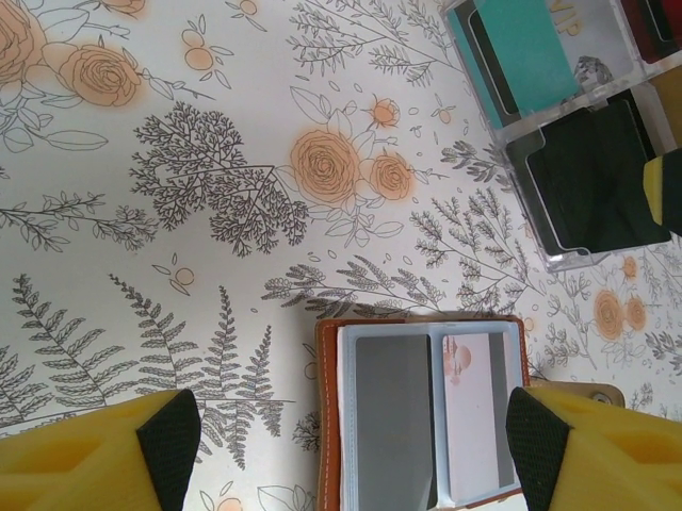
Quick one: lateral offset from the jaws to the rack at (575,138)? Right by 14.3 cm.
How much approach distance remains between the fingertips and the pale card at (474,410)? 9.9 cm.
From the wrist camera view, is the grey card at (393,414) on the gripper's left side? No.
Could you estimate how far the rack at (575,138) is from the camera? 25.8 cm.
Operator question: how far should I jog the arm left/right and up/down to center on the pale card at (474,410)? Right by 7.0 cm / down by 10.5 cm.
